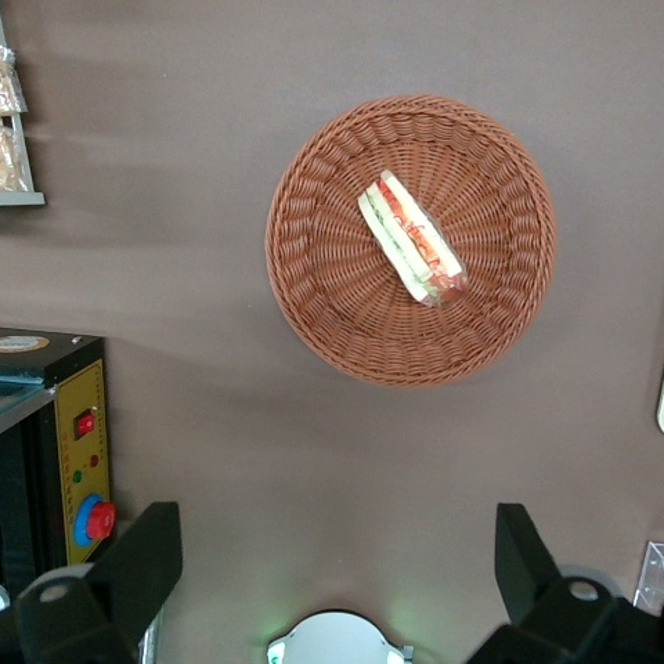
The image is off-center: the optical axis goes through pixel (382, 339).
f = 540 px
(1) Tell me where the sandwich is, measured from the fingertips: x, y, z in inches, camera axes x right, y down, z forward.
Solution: [1.5, -5.7, 13.1]
